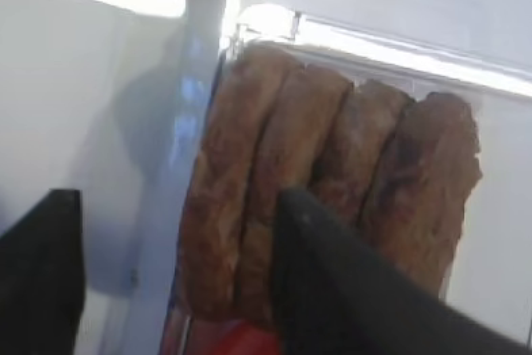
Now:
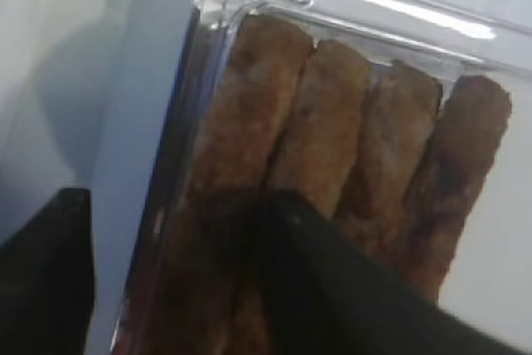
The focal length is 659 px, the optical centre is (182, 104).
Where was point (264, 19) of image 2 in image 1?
[261, 47]
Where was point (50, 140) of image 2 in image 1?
[127, 151]
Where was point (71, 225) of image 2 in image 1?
on the gripper
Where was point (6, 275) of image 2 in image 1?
on the gripper
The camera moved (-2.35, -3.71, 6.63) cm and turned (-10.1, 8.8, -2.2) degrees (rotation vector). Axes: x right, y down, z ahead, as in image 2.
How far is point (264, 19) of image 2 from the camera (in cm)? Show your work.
In image 1: (261, 47)
Lens distortion: small
Without the rotation = (261, 47) rotated by (10.1, -8.8, 2.2) degrees = (164, -71)
Parallax in x = 164 - 264 = -100 px
Pixels from centre = 164 - 182 = -18 px
Depth = (focal length * move right - pixels from centre * move ahead) / parallax = (659 * (-2.35) - (-18) * 6.63) / (-100) = (-1548.65 - (-119.34)) / (-100) = -1429.31 / (-100) = 14.3 cm
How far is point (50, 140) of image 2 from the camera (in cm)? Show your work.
In image 1: (127, 151)
Lens distortion: small
Without the rotation = (127, 151) rotated by (10.1, -8.8, 2.2) degrees = (23, 30)
Parallax in y = 30 - 140 = -110 px
Pixels from centre = 30 - 104 = -74 px
Depth = (focal length * move down - pixels from centre * move ahead) / parallax = (659 * (-3.71) - (-74) * 6.63) / (-110) = (-2444.89 - (-490.62)) / (-110) = -1954.27 / (-110) = 17.8 cm
